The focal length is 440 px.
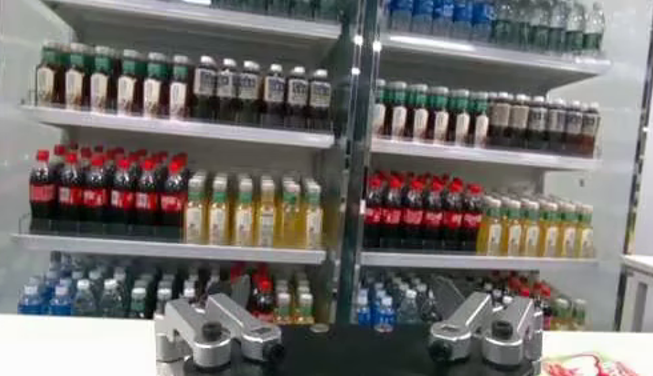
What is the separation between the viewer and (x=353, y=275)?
130.3 centimetres

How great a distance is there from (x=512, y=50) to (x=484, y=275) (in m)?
0.835

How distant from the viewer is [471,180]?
1.793 meters

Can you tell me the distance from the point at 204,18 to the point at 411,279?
110.6 cm

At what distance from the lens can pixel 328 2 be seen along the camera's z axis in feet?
4.485

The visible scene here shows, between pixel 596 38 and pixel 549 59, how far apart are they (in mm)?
209

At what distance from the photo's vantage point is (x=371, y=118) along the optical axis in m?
1.273

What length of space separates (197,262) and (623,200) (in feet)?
4.772

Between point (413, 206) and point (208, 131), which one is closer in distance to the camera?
point (208, 131)

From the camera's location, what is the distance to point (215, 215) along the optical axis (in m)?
1.302

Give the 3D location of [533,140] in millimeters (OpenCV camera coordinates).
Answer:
(719, -164, 1535)

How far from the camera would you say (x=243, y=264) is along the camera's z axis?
1.502 m

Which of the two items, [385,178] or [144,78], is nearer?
[144,78]

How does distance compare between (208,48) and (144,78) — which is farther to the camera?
(208,48)

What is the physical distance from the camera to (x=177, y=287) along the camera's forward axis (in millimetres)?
1379

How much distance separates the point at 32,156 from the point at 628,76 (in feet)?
6.362

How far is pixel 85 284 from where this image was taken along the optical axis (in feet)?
4.039

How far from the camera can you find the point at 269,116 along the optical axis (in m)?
1.347

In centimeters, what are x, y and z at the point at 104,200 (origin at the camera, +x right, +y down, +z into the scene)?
(-63.7, 3.6, 124.2)

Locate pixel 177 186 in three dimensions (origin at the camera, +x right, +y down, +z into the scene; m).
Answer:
(-0.437, -0.006, 1.282)

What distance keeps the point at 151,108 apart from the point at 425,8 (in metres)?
0.929
